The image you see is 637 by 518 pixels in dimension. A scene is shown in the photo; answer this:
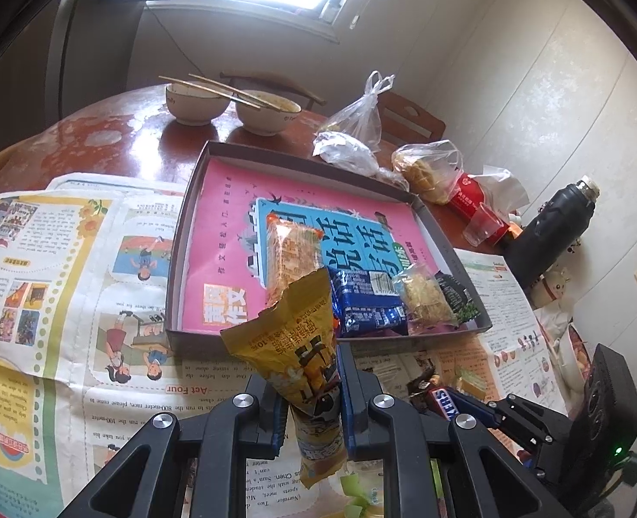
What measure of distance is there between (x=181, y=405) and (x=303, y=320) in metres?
0.110

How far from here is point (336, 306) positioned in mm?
193

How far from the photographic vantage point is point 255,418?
0.234ft

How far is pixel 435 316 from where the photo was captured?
8.64 inches

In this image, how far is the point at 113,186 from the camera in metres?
0.214

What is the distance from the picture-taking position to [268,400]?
3.13 inches

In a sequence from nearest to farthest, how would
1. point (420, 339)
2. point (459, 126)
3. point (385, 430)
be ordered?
point (385, 430) < point (420, 339) < point (459, 126)

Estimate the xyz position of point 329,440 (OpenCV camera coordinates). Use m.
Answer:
(0.005, 0.073, 0.090)

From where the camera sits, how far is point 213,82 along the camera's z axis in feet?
1.217

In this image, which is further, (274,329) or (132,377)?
(132,377)

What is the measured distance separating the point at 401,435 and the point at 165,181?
0.986 feet

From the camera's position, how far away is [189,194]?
19.9 centimetres

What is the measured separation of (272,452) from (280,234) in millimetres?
165

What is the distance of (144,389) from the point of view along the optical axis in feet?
0.394

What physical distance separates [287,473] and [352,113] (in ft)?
1.805

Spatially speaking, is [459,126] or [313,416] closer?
[313,416]

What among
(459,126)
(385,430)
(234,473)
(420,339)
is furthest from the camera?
(459,126)

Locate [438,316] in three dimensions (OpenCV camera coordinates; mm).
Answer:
(109, 50, 221)

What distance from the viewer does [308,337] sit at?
8.1 cm

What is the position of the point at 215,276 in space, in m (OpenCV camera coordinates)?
(-0.076, 0.012, 0.187)

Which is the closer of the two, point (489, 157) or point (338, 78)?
point (489, 157)

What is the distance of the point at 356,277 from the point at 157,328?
0.500ft
